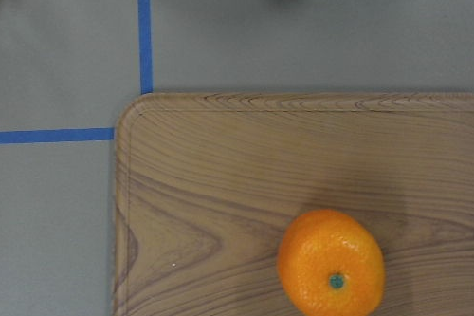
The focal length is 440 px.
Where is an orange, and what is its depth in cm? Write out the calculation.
Position in the image: (330, 263)
Edge pixels: (277, 266), (383, 266)
Apparent size = 383 - 277 = 106 px
Actual size ≈ 6.9 cm
Depth = focal length · actual size / apparent size = 440 · 6.9 / 106 = 28.6 cm
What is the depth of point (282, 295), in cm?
33.5
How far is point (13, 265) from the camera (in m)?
0.357
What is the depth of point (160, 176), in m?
0.344
